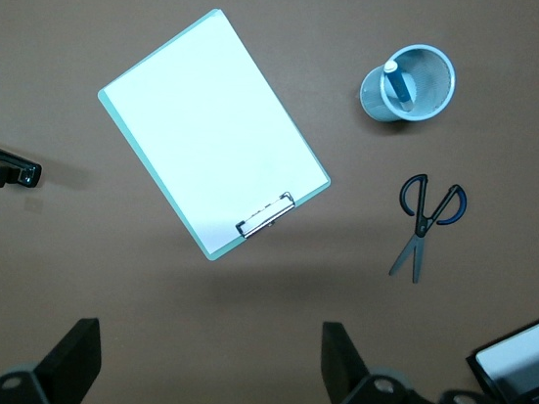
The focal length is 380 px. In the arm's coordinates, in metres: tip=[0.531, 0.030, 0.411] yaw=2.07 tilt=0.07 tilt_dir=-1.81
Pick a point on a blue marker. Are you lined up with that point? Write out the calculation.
Blue marker: pixel (391, 69)
Spot straight below the gripper: (244, 214)
Offset right in the picture ≈ 0.177 m
Offset up in the picture ≈ 0.180 m
Picture right, in the arm's axes = (cos(yaw), sin(yaw)) = (cos(2.07), sin(2.07)) = (-0.479, 0.878)
Picture up, in the arm's axes = (-sin(yaw), cos(yaw)) = (-0.878, -0.479)
Move = offset right · picture right + offset up · picture up = 0.177 · (-0.479, 0.878) + 0.180 · (-0.878, -0.479) = (-0.243, 0.069) m
New position = tip + move = (0.531, 0.030) + (-0.243, 0.069) = (0.288, 0.099) m
Distance to move = √((-0.243)² + 0.069²) = 0.253 m
Lined up (within 0.02 m)? 0.253 ≥ 0.02, so no
